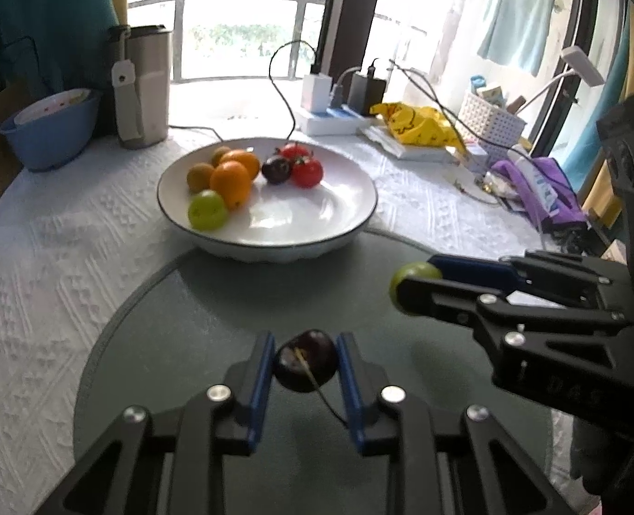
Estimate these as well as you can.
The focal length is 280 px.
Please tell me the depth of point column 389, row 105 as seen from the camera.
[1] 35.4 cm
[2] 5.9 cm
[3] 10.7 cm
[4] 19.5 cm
[1] 35.4 cm
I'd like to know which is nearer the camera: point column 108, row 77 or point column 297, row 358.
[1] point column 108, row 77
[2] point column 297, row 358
[2] point column 297, row 358
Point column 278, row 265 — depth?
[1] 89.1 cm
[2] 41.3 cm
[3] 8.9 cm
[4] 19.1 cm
[4] 19.1 cm
